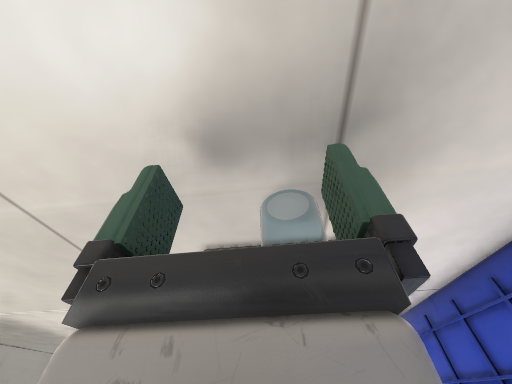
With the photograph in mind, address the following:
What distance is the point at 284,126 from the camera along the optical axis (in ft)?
0.48

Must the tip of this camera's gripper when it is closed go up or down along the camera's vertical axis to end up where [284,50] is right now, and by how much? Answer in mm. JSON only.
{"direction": "up", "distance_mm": 69}

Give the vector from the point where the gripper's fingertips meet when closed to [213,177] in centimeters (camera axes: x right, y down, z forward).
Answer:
(-3.0, -0.4, 4.8)

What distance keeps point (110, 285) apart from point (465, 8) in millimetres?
193

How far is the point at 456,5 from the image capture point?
102 millimetres

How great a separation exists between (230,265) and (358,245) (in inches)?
1.55

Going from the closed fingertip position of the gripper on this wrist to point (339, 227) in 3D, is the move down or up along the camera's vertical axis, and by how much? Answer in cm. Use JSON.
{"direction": "down", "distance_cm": 2.6}

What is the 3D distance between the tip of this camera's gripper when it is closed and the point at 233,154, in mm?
39

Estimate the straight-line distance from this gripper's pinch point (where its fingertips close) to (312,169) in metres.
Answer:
0.07

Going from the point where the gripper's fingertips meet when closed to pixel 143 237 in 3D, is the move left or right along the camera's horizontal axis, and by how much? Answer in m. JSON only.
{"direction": "left", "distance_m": 0.048}

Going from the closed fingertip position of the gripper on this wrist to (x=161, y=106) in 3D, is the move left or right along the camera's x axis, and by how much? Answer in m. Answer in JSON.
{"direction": "left", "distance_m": 0.055}

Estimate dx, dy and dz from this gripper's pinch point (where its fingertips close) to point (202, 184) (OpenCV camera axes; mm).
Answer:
(-41, 1, 54)

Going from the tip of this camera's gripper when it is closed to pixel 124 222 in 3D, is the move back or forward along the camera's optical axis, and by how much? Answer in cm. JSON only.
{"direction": "back", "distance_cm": 3.8}

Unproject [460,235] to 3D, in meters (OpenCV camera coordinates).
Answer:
(0.244, 0.052, 0.250)

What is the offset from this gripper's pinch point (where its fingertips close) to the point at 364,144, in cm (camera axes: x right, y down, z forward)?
(8.8, -2.8, 2.7)

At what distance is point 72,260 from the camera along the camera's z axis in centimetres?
28.2

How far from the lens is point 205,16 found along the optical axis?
0.10 m

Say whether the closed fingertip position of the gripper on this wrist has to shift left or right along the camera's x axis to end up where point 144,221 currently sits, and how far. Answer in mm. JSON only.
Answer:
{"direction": "left", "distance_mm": 48}

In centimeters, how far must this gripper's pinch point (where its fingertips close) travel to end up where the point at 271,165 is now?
4.6

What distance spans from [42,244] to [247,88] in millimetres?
308
